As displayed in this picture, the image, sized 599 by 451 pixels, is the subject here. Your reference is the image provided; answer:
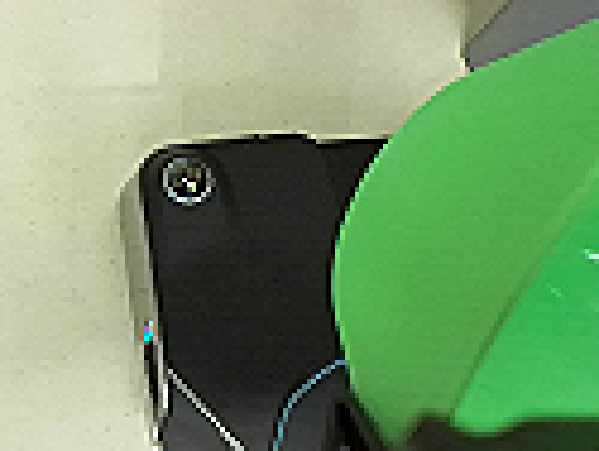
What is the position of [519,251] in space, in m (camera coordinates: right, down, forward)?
(0.050, 0.006, 0.100)

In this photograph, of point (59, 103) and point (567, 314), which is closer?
point (567, 314)

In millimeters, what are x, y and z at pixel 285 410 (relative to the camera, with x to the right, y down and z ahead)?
(-14, 174, 408)

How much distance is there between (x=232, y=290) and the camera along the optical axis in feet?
1.455

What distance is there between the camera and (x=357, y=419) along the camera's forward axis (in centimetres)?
13.3

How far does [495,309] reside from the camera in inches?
4.05

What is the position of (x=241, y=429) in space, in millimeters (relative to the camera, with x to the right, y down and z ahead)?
(-52, 185, 393)

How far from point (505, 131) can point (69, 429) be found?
79.7cm

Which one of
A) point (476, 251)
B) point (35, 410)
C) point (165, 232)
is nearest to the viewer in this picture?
point (476, 251)

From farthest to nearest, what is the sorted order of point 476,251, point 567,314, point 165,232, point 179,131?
point 179,131 > point 165,232 > point 567,314 > point 476,251

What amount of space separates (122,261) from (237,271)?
0.334 m

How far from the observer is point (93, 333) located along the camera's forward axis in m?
0.682

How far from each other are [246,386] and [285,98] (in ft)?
2.011

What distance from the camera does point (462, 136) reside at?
12.8cm

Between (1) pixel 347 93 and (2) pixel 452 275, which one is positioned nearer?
(2) pixel 452 275

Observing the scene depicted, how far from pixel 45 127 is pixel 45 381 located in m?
0.421

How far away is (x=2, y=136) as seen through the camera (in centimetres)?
71.8

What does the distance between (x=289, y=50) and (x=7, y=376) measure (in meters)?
0.778

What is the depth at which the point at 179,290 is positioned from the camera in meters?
0.431

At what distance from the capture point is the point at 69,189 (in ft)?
2.391

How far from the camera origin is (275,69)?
0.891m

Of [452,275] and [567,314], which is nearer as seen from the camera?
[452,275]

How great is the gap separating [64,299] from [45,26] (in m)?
0.509
